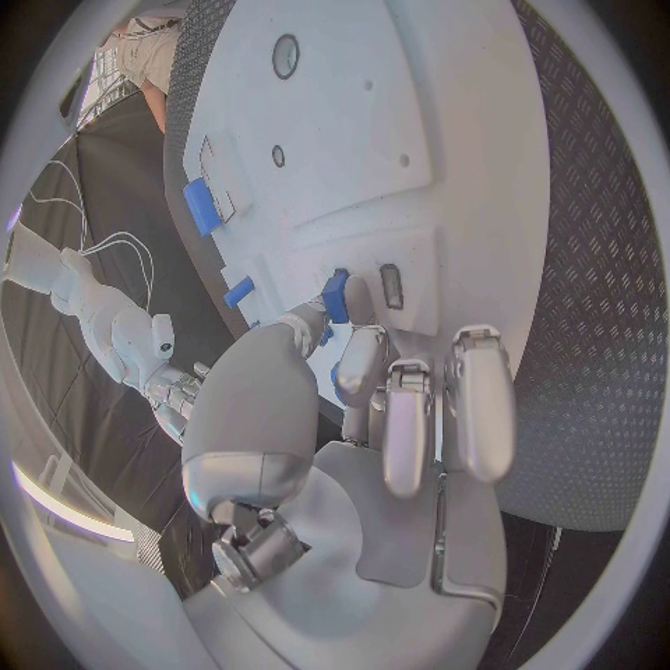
Input: Tell me the distance between the camera and the point at (311, 235).
Output: 12.9 centimeters
Input: Looking at this photo, what's the depth of the point at (419, 208)?
Output: 7.6 centimeters
Input: The point at (271, 161) vs the point at (500, 288): how much deeper into the scene is the first?
Output: 3.3 centimeters
Input: Give me the depth of the point at (189, 240).
Output: 39.0 centimeters
